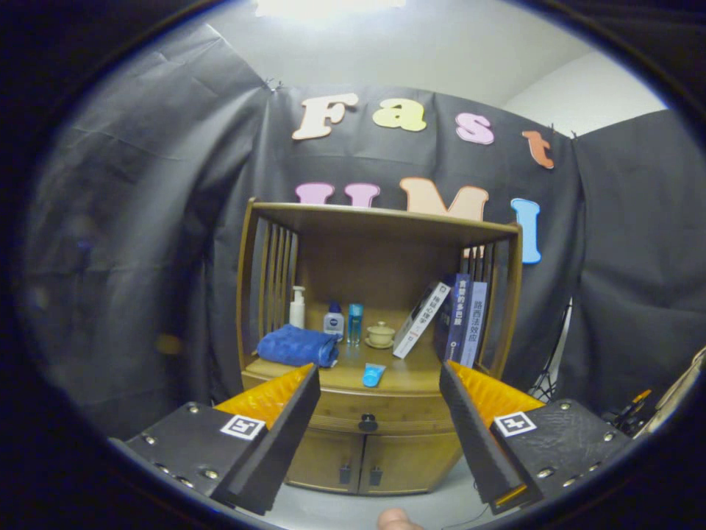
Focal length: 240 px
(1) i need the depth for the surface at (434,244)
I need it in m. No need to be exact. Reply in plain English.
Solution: The surface at (434,244) is at a depth of 0.70 meters.
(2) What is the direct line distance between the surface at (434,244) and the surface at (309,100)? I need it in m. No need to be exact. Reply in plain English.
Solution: The Euclidean distance from the surface at (434,244) to the surface at (309,100) measures 1.05 meters.
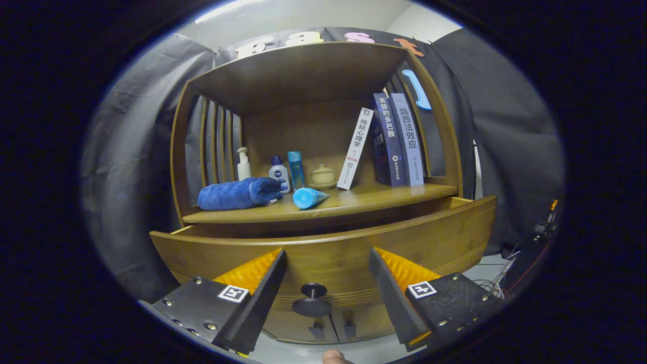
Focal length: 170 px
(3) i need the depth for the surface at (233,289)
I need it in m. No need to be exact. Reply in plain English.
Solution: The surface at (233,289) is at a depth of 0.07 meters.
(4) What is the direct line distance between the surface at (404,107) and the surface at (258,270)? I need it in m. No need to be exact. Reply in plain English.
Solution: The Euclidean distance from the surface at (404,107) to the surface at (258,270) measures 0.42 meters.
